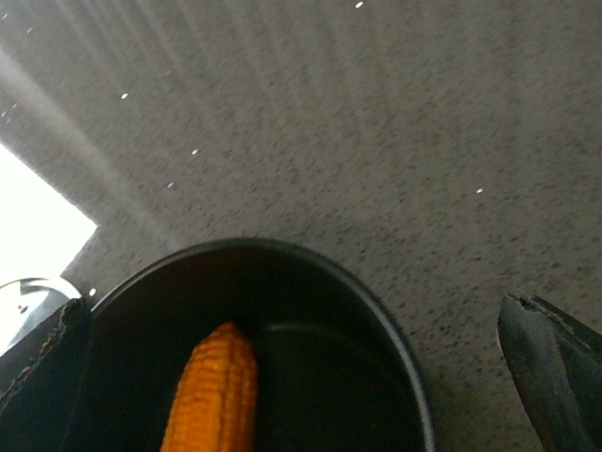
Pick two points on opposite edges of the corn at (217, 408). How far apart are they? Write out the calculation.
True size ~ 4.3 cm
Endpoints: (172, 405), (254, 411)
Size in pixels = sqrt((254 - 172)**2 + (411 - 405)**2) = 82 px
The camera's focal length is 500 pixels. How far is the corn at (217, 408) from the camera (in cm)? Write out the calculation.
Depth = focal length * true size / size in pixels = 500 * 4.3 / 82 = 26.2 cm
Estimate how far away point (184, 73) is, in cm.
51.7
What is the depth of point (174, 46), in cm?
55.8
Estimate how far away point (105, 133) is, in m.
0.515
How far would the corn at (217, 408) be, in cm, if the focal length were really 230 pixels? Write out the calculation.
Depth = focal length * true size / size in pixels = 230 * 4.3 / 82 = 12.1 cm
